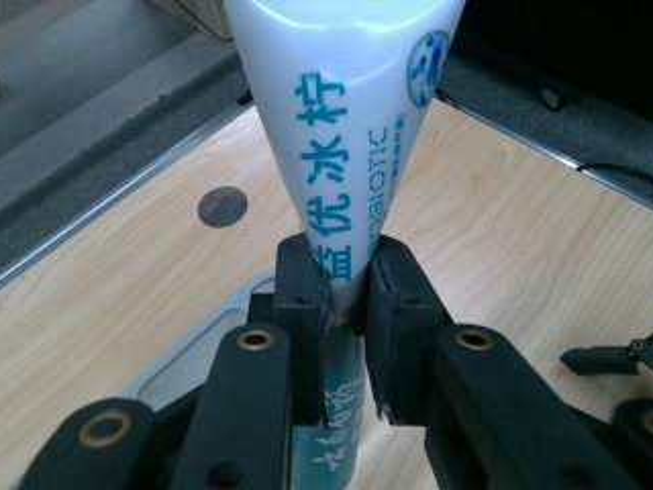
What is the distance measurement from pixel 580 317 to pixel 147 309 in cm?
34.8

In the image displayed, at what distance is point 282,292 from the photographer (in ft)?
0.27

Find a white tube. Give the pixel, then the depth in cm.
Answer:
(341,123), 6.8 cm

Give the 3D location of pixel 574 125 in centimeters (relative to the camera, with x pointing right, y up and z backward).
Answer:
(68.9, 33.4, -128.3)

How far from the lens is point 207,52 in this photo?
155.6 centimetres

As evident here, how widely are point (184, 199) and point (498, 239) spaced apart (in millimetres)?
295

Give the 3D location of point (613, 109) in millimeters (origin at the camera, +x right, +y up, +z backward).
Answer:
(803, 382, -1300)

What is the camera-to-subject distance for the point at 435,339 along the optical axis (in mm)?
79

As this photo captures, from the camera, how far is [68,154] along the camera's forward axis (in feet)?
4.35

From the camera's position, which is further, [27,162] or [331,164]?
[27,162]

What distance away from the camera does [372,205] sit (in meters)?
0.08

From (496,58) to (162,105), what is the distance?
3.448 feet

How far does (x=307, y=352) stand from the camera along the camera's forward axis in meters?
0.08

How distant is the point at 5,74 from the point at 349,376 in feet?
6.57

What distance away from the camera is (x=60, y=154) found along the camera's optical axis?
4.353 ft

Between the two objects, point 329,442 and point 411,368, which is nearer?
point 411,368

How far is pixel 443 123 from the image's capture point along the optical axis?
18.40 inches
